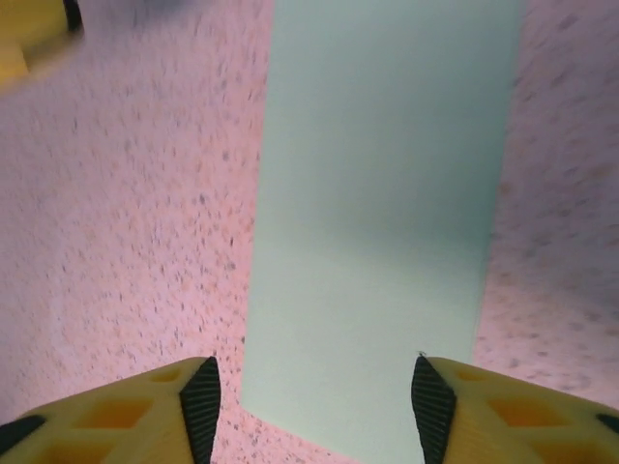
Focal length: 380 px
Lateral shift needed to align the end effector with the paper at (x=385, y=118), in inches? 1.0 to the right
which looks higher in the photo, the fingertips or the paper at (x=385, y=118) the paper at (x=385, y=118)
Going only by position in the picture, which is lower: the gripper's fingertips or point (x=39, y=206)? the gripper's fingertips
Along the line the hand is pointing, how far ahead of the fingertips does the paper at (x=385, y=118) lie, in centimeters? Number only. 7.9
